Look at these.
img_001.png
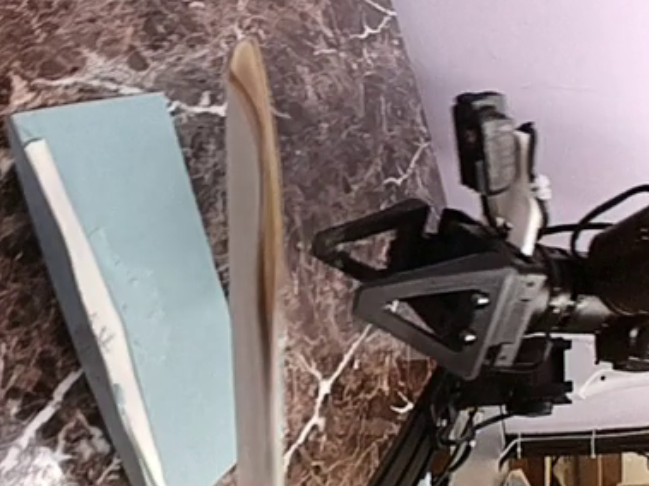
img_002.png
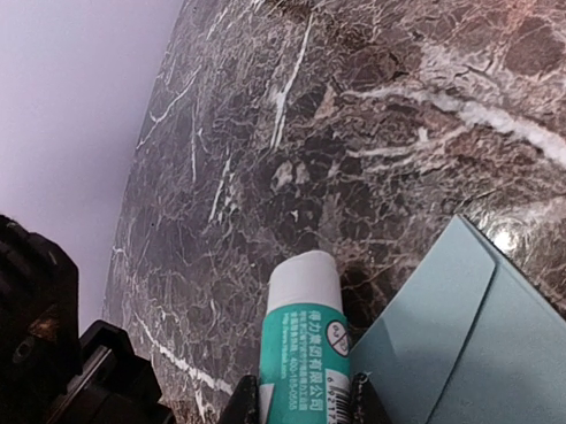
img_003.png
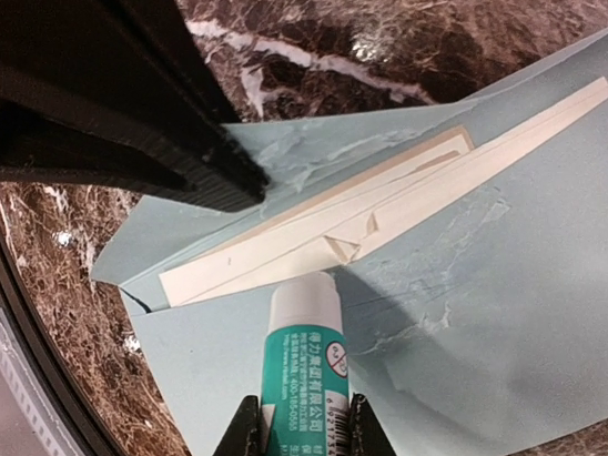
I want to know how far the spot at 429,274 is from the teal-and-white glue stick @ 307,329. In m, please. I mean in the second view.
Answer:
0.033
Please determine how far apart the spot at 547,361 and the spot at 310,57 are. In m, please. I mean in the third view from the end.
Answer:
0.405
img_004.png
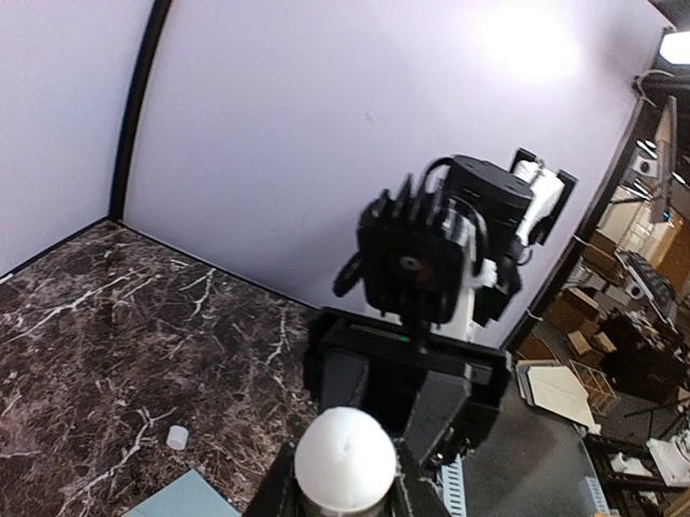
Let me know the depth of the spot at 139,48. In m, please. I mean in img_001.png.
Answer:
0.308
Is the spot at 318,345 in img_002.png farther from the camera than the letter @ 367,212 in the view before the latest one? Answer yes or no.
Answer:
no
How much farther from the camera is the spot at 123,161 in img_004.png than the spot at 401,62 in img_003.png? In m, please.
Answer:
0.644
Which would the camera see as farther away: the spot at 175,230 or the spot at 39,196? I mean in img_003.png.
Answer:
spot at 39,196
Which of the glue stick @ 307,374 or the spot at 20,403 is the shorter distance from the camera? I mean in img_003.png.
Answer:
glue stick @ 307,374
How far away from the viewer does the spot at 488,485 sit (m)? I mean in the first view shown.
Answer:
0.813
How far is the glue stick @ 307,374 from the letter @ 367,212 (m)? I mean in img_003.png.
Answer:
0.051
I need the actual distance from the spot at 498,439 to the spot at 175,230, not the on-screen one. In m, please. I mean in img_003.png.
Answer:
0.132
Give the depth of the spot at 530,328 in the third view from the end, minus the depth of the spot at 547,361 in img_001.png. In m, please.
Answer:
-0.544
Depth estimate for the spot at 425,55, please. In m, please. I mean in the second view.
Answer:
0.107
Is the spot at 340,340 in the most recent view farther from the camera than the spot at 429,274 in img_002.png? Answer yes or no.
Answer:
yes
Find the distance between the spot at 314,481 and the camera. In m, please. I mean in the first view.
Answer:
0.406
